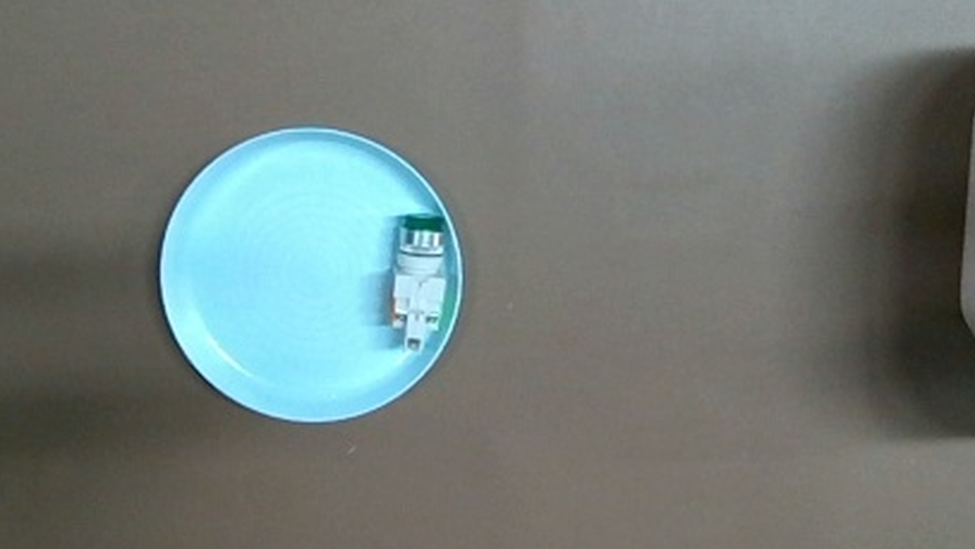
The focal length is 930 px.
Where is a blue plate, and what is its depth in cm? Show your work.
Position in the image: (283, 231)
Edge pixels: (159, 275), (461, 275)
Size in pixels = 461 - 159 = 302 px
True size ≈ 18.6 cm
Distance from the camera = focal length * true size / size in pixels = 930 * 18.6 / 302 = 57.3 cm
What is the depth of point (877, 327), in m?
0.60
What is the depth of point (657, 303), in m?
0.60
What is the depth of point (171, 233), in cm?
56.6
